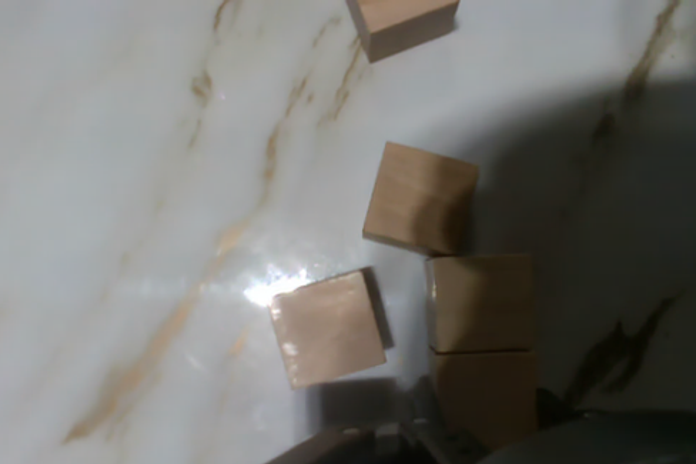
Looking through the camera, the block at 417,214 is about 19.6 centimeters away.
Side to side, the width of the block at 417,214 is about 3.0 centimeters.
